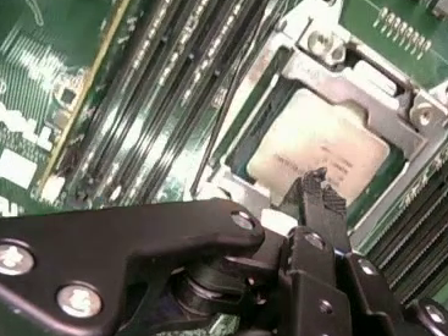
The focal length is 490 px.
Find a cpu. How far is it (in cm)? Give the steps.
Position in the image: (309, 144)
Opposite edges: (274, 123), (363, 189)
Apparent size = √((363 − 274)² + (189 − 123)²) = 111 px
True size ≈ 4.2 cm
Distance from the camera = focal length × true size / apparent size = 490 × 4.2 / 111 = 18.5 cm
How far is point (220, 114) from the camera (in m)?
0.160
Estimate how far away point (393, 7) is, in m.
0.162
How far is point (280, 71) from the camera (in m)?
0.169
